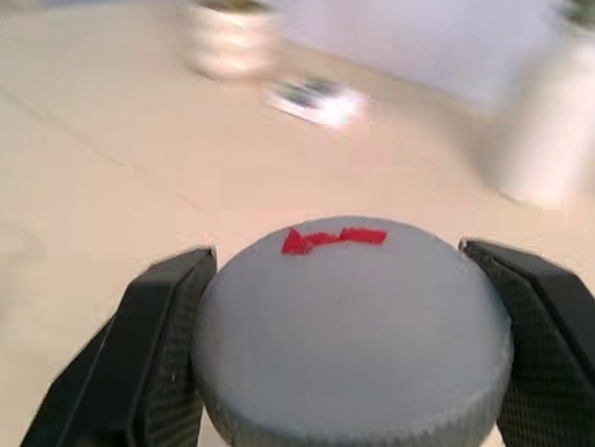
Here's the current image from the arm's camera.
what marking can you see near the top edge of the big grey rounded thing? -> a jagged red strip
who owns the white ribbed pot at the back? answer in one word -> unknown
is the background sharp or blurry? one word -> blurry
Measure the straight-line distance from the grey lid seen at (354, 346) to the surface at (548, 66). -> 400mm
